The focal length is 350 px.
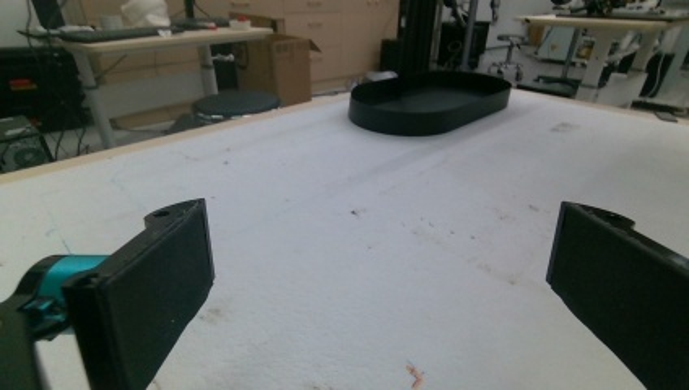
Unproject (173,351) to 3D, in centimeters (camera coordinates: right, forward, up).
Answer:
(-8.3, 16.9, -7.6)

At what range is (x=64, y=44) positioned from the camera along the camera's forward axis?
120.5 cm

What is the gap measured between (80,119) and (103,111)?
2.814ft

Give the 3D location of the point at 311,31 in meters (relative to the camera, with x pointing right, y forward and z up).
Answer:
(-0.269, 2.819, 1.310)

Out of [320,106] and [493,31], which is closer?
[320,106]

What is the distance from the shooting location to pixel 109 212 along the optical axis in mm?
276

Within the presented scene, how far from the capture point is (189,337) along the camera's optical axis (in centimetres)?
17.6

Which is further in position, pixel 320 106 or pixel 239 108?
pixel 239 108

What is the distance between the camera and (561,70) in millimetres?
3655

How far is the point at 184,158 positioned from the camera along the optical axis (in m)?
0.363

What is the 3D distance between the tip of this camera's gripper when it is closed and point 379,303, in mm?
100

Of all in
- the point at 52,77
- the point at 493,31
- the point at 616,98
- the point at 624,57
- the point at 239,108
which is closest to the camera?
the point at 239,108

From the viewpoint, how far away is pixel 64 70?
6.698 ft

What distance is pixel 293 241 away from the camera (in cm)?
24.5

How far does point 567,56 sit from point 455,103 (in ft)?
12.361

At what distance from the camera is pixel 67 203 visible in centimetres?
28.5

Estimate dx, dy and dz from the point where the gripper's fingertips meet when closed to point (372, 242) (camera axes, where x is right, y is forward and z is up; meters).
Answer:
(0.010, 0.131, -0.026)

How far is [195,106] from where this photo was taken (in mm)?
1206

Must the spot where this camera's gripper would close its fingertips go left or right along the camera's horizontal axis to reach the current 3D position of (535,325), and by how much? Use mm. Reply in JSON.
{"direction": "right", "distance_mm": 91}

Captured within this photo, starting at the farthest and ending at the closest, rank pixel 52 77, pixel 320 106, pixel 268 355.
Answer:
pixel 52 77
pixel 320 106
pixel 268 355

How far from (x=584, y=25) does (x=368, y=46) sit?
1.972m

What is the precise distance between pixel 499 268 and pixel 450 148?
197 millimetres

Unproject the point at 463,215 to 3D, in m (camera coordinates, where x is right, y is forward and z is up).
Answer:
(0.093, 0.276, -0.016)

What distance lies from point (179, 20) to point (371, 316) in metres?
1.936

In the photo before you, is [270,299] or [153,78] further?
[153,78]

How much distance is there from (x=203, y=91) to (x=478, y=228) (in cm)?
199.5

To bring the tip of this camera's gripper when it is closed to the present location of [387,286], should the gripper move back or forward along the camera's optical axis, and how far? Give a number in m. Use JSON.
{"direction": "forward", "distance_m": 0.095}
